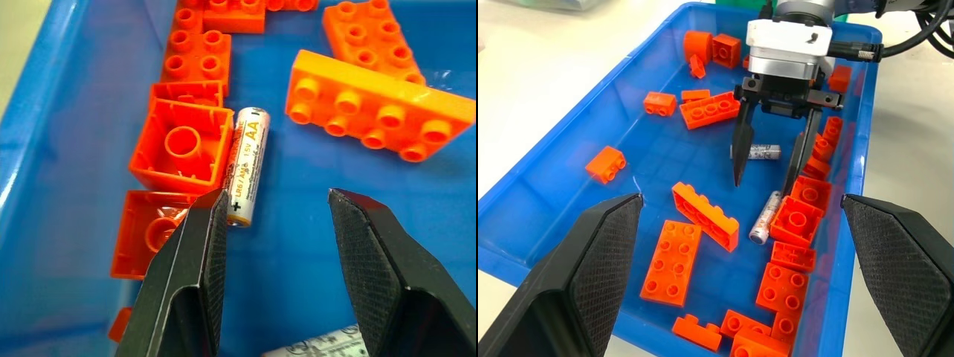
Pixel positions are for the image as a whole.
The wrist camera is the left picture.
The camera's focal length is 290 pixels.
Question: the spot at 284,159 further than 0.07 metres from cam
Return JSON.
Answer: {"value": true}

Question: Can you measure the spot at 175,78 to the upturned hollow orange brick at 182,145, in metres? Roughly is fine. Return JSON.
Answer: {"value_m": 0.04}

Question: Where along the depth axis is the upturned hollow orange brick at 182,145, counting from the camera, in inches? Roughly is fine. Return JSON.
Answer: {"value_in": 5}

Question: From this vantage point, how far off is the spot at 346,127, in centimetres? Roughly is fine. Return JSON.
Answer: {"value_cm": 12}

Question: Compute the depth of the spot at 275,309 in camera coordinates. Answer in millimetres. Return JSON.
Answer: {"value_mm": 102}

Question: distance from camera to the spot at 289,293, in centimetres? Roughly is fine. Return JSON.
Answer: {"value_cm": 10}

